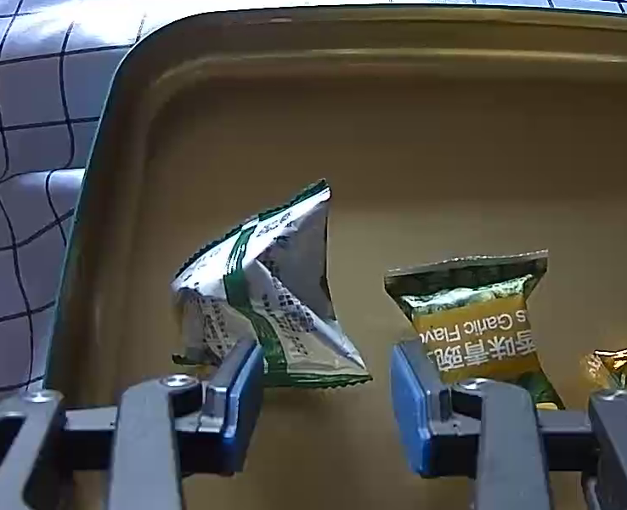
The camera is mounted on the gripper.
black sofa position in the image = no black sofa in view
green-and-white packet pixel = x=268, y=297
